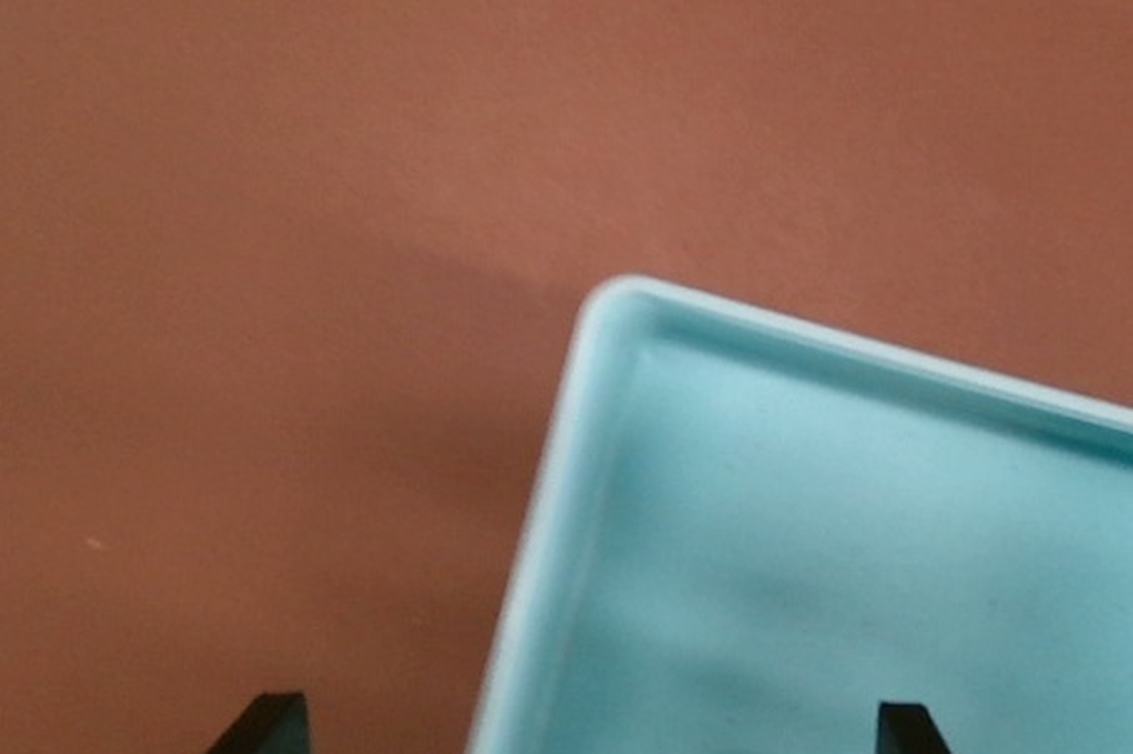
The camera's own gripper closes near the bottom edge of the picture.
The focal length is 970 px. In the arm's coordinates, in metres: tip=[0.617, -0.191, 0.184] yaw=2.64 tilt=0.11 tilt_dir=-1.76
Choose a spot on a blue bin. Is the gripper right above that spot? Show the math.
Blue bin: pixel (610, 595)
Spot straight below the gripper: (648, 529)
Error right in the image: about -0.014 m
Error up in the image: about -0.024 m
Image right, in the arm's axes = (cos(yaw), sin(yaw)) = (cos(2.64), sin(2.64)) = (-0.877, 0.481)
Image up, in the arm's axes = (-sin(yaw), cos(yaw)) = (-0.481, -0.877)
Move = error right * image right + error up * image up = -0.014 * (-0.877, 0.481) + (-0.024) * (-0.481, -0.877) = (0.024, 0.014) m
New position = tip + move = (0.617, -0.191) + (0.024, 0.014) = (0.641, -0.177) m
Length of the move = sqrt(0.024^2 + 0.014^2) = 0.028 m
Lined up (within 0.02 m)? 0.028 >= 0.02, so no
